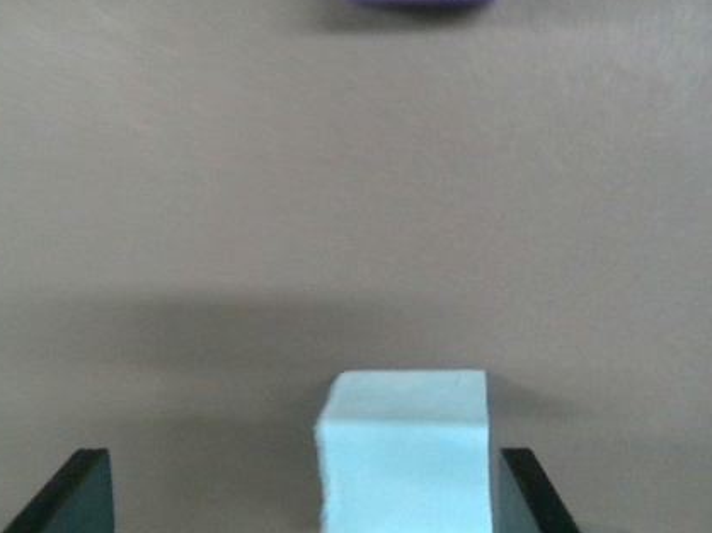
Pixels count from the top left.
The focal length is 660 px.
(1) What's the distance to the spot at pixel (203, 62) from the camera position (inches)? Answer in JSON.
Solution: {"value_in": 11.0}
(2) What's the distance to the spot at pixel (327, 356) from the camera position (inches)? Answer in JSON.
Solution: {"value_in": 11.6}
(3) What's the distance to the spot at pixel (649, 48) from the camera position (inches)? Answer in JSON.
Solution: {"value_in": 10.2}
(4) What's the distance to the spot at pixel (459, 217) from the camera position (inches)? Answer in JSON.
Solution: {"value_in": 10.9}
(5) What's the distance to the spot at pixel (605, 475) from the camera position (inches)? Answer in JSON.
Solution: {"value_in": 11.3}
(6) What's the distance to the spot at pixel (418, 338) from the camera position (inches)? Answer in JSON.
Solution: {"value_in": 11.3}
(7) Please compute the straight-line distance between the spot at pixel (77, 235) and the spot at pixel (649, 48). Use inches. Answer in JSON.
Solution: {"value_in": 10.1}
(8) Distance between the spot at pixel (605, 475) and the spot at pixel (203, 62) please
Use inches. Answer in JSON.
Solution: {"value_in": 9.8}
